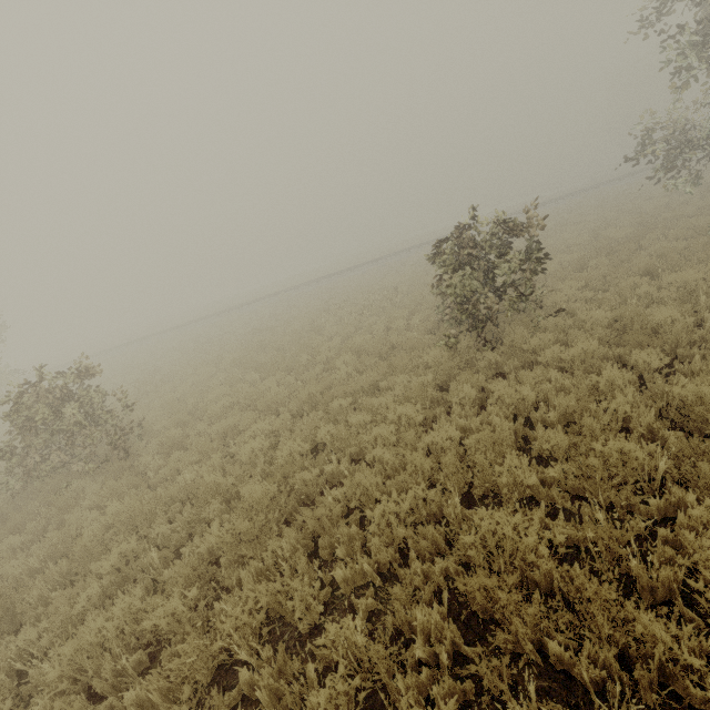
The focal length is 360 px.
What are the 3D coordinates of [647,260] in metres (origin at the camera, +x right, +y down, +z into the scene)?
(8.05, -2.61, 9.77)

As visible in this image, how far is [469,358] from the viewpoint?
8.33 m

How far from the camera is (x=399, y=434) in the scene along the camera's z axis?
633cm

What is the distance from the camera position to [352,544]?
4.57 metres

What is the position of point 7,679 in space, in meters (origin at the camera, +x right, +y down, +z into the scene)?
(-4.09, 3.81, 4.17)

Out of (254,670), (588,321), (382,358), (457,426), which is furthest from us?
(382,358)

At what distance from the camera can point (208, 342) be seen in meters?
22.2

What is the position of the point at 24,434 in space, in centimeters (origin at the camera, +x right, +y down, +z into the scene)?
(-797, 191, 857)

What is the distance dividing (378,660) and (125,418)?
12230mm

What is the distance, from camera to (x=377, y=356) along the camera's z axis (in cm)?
1062

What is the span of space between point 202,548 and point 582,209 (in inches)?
1170

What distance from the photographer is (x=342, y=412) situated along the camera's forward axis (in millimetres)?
7988

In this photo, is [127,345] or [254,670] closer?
[254,670]

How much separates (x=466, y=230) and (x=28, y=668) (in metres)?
10.3

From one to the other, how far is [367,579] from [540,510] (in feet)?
7.06

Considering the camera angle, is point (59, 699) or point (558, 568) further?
point (59, 699)

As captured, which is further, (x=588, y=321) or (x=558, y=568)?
(x=588, y=321)

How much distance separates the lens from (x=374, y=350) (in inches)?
414

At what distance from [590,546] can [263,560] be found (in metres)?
3.95

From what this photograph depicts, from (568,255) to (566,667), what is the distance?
13.7 meters

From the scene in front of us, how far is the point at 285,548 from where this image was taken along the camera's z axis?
15.3 ft

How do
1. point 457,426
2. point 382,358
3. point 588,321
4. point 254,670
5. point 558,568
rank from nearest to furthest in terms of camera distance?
point 558,568
point 254,670
point 457,426
point 588,321
point 382,358
